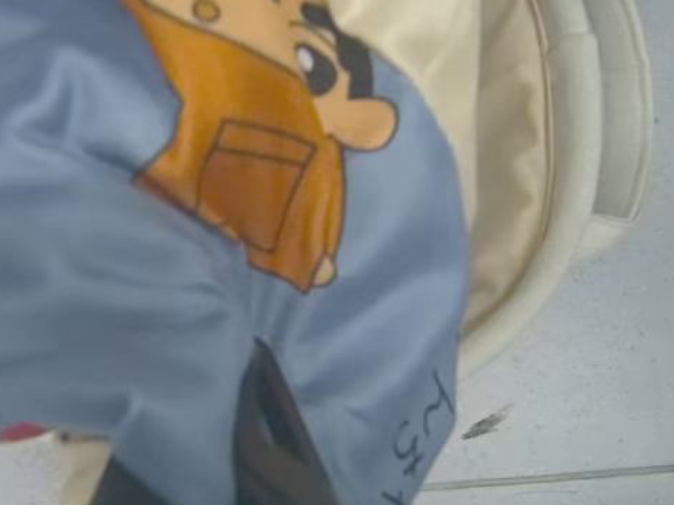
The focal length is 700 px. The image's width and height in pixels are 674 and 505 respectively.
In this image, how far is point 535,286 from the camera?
25.4cm

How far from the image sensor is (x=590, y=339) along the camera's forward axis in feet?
1.679

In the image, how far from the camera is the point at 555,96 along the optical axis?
26.0cm

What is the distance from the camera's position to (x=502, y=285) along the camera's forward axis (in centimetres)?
26.9

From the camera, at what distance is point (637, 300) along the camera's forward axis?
1.732ft

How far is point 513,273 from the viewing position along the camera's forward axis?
268 millimetres
